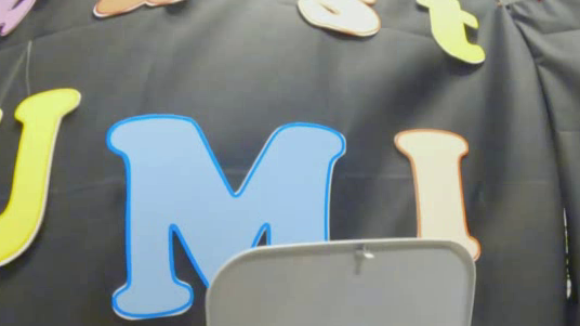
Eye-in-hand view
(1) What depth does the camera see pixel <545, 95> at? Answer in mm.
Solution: 713 mm
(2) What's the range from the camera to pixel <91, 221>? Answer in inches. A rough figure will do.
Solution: 17 in
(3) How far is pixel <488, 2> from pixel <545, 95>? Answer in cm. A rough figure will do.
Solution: 45 cm
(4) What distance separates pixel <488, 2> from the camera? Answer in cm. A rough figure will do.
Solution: 90 cm
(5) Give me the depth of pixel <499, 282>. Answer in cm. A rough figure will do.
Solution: 53 cm
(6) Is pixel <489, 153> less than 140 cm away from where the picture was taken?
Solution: yes
